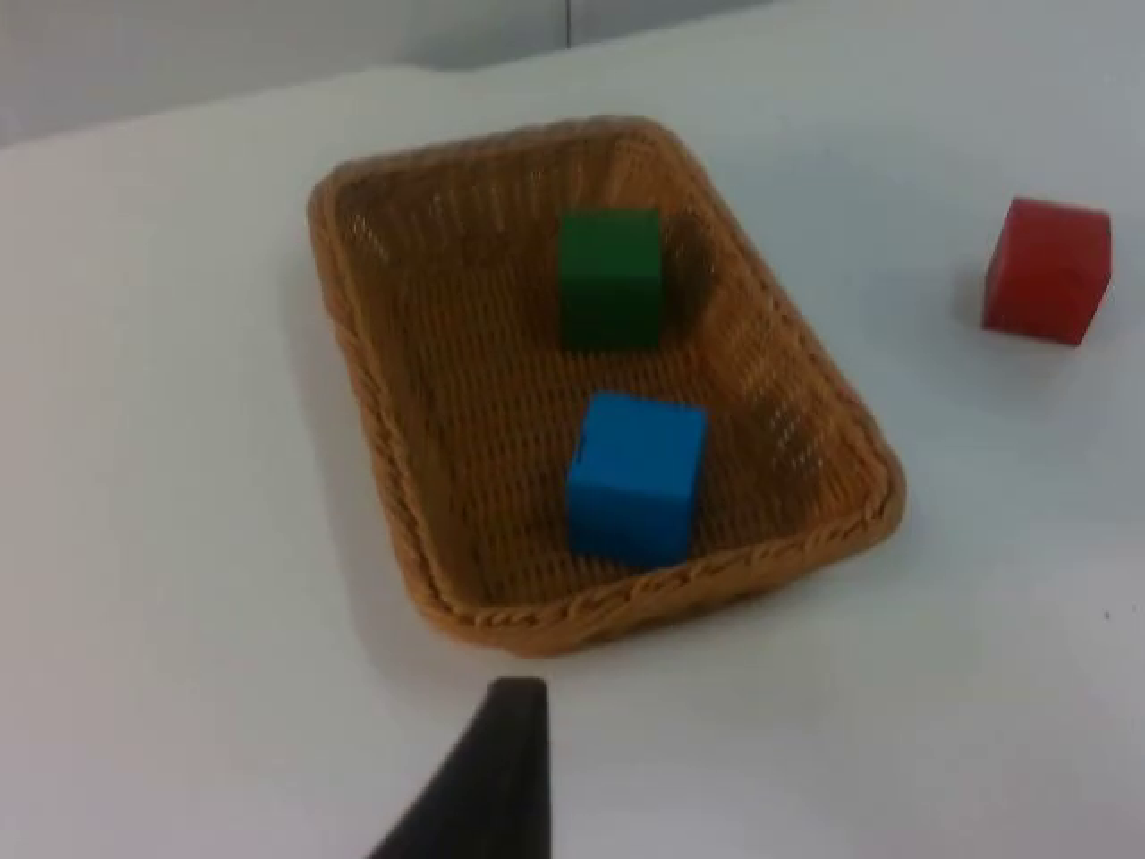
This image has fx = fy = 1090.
Question: In image coordinates where y increases downward, which object has the bigger y value: the blue cube at (634, 473) or the red cube at (1047, 276)?
[a] the red cube [b] the blue cube
Answer: b

Question: Suppose two copies of the red cube at (1047, 276) slid sideways at the same speed in opposite directions. Which way, left or right, is the one that exits the photo first going?
[a] left [b] right
Answer: b

Question: Does moving the green cube at (610, 278) a short way to the left in the image take it farther from the red cube at (1047, 276)?
[a] yes [b] no
Answer: a

